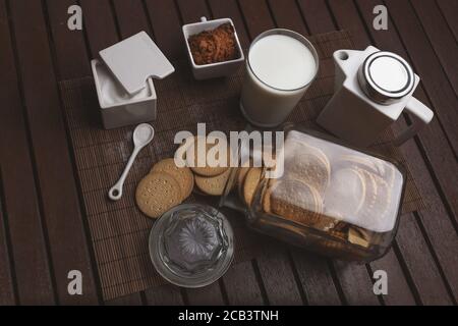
Edge to edge, how wide is the white ceramic container near column 371, row 97 (metres)? A rough figure will do.
Answer: 0.12 meters
Edge to edge, how wide is the bamboo placemat (metres)? A rough figure will do.
Answer: 0.30 meters
Edge to edge, how wide is the glass container of cookies near column 321, row 196 (metres)? A rough figure will do.
Answer: 0.13 meters
Edge to edge, how wide is the glass of milk (metres)? A rough figure will do.
Answer: 0.08 meters
Edge to edge, how wide is the jar lid near column 191, row 246 (metres)? A rough figure will do.
Answer: 0.10 meters
Actual length of the white ceramic spoon, please. Use metres. A rough figure will do.
Answer: 0.11 meters
Estimate how far from the lens the white ceramic container near column 371, row 97 is. Use metres. A rough figure will do.
Answer: 0.88 meters
